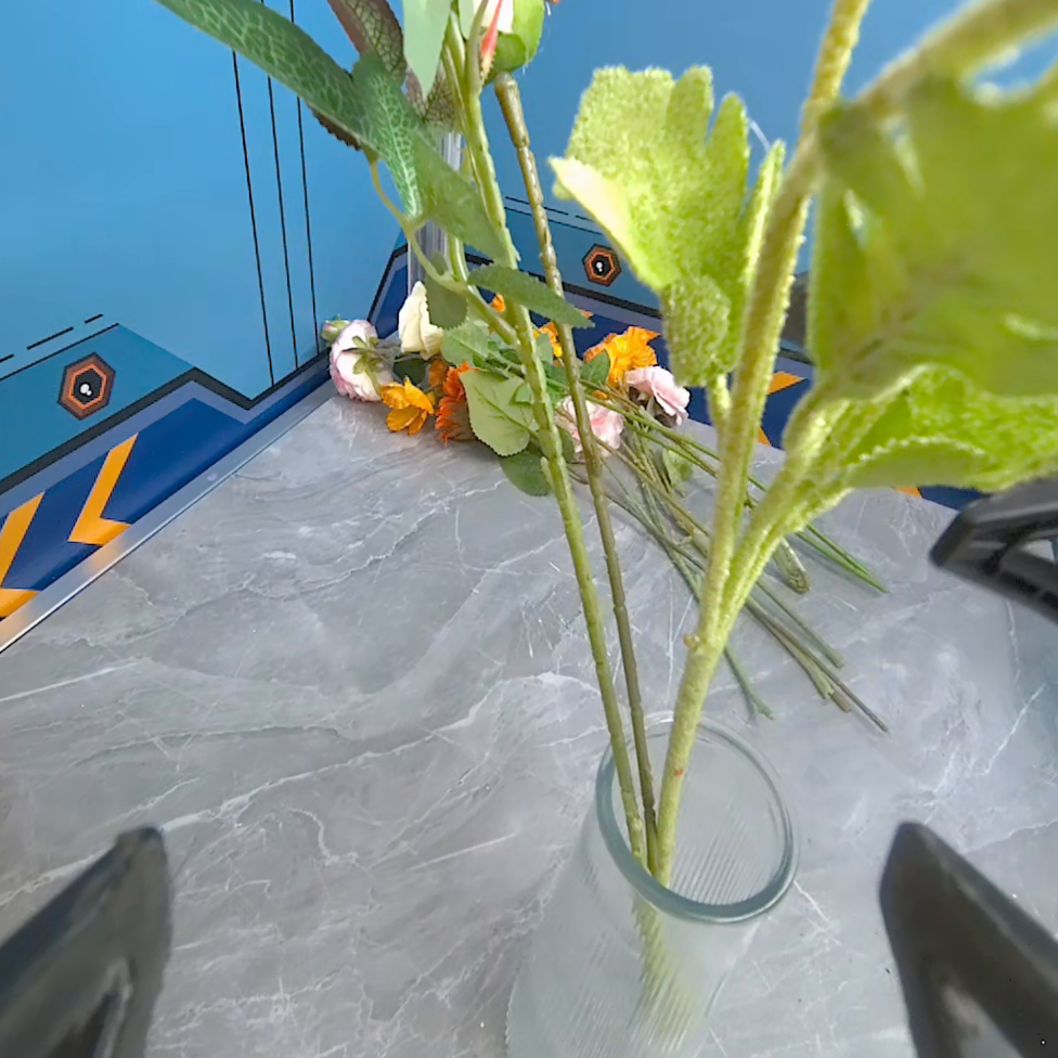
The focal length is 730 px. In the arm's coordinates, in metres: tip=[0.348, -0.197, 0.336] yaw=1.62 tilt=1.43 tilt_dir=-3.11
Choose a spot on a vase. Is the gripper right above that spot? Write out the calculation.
Vase: pixel (632, 949)
Where the gripper would land: below the picture
Gap right in the picture ≈ 0.050 m
Gap up in the picture ≈ 0.060 m
Picture right, in the arm's axes = (cos(yaw), sin(yaw)) = (cos(1.62), sin(1.62)) = (-0.049, 0.999)
Picture up, in the arm's axes = (-sin(yaw), cos(yaw)) = (-0.999, -0.049)
Move = gap right · picture right + gap up · picture up = 0.050 · (-0.049, 0.999) + 0.060 · (-0.999, -0.049) = (-0.062, 0.047) m
New position = tip + move = (0.348, -0.197) + (-0.062, 0.047) = (0.286, -0.150) m
Distance to move = √((-0.062)² + 0.047²) = 0.078 m
Lined up (within 0.02 m)? 0.078 ≥ 0.02, so no
